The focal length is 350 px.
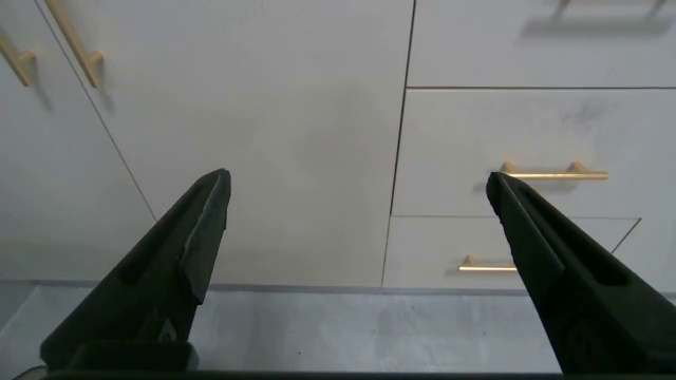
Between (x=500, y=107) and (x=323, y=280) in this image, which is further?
(x=323, y=280)

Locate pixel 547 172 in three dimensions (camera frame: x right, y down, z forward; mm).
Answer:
(288, -24, 467)

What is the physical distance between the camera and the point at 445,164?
18.37 inches

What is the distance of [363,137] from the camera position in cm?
44.0

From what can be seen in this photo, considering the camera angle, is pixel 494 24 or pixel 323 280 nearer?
pixel 494 24

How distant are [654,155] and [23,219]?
959 millimetres

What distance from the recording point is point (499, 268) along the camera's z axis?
607mm

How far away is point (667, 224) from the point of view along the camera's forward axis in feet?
1.76

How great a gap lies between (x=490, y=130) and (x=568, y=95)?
0.296 ft

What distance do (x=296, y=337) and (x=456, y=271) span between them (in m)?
0.36

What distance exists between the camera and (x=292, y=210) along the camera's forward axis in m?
0.54

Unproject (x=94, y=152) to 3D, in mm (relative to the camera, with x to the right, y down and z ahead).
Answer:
(-332, -52, 469)

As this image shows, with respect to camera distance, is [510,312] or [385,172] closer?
[385,172]

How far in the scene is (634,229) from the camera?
1.796 ft

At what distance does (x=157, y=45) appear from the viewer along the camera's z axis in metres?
0.37

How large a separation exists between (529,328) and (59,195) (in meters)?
0.92

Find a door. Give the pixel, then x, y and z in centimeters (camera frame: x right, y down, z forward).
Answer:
(242, 95), at (-11.1, -11.1, 40.4)

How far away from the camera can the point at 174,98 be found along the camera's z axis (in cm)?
41.1
